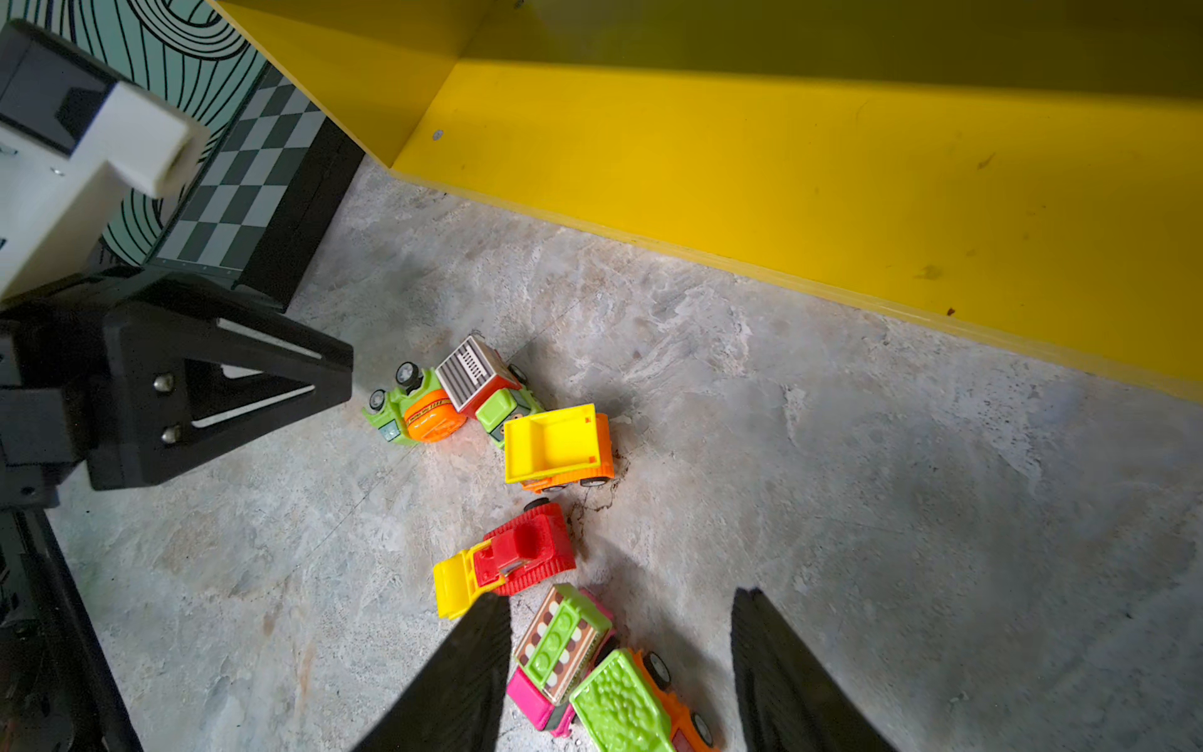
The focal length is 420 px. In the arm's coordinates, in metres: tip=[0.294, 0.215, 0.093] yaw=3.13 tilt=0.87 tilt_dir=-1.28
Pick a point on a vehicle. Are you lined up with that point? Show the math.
Vehicle: at (524, 552)
Where the gripper would land, going straight down: (688, 580)
Gap right in the image ≈ -0.060 m
Gap up in the image ≈ 0.010 m
Image right, in the arm's axes = (cos(yaw), sin(yaw)) = (cos(3.13), sin(3.13)) = (-1.000, 0.012)
Image up, in the arm's axes = (-sin(yaw), cos(yaw)) = (-0.012, -1.000)
Move = gap right × image right + gap up × image up = -0.060 × (-1.000, 0.012) + 0.010 × (-0.012, -1.000) = (0.060, -0.011) m
Target = tip + move = (0.294, 0.215) + (0.060, -0.011) = (0.354, 0.204) m
Distance to move = √(0.060² + (-0.011)²) = 0.061 m
Lined up (within 0.02 m)? 0.061 ≥ 0.02, so no
